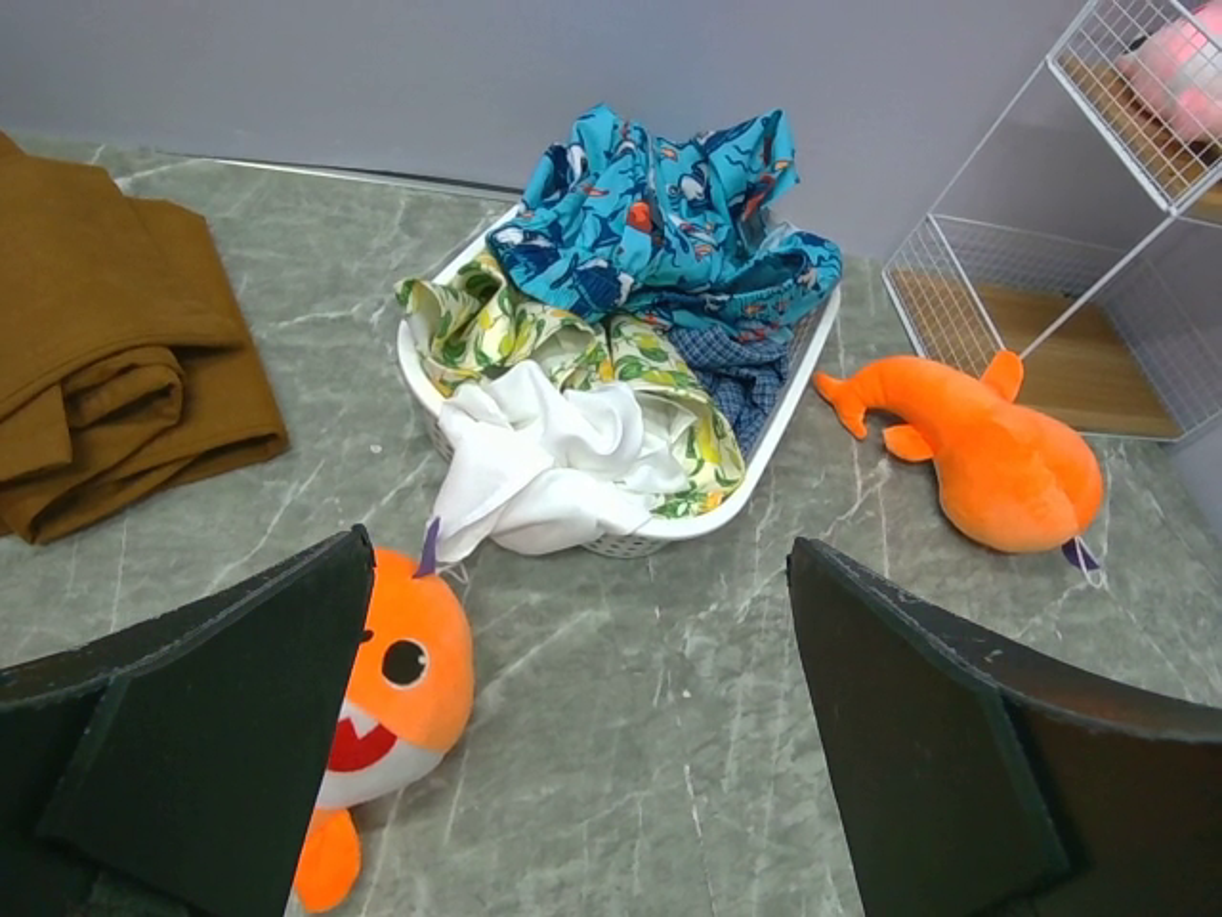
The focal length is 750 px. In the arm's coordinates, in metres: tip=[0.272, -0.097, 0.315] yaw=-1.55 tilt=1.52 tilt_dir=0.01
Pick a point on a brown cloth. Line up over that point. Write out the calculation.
Brown cloth: pixel (134, 383)
Spot straight below the gripper: (417, 828)
Offset right in the image: about -0.193 m
Offset up in the image: about 0.197 m
Image right, in the arm's axes = (cos(yaw), sin(yaw)) = (cos(-1.55), sin(-1.55)) = (0.021, -1.000)
Image up, in the arm's axes = (-sin(yaw), cos(yaw)) = (1.000, 0.021)
Move = offset right * image right + offset up * image up = -0.193 * (0.021, -1.000) + 0.197 * (1.000, 0.021) = (0.193, 0.197) m
Goal = tip + move = (0.272, -0.097) + (0.193, 0.197) = (0.465, 0.100) m
Length of the move = sqrt(0.193^2 + 0.197^2) = 0.276 m
Lined up already (within 0.02 m)? 0.276 >= 0.02, so no
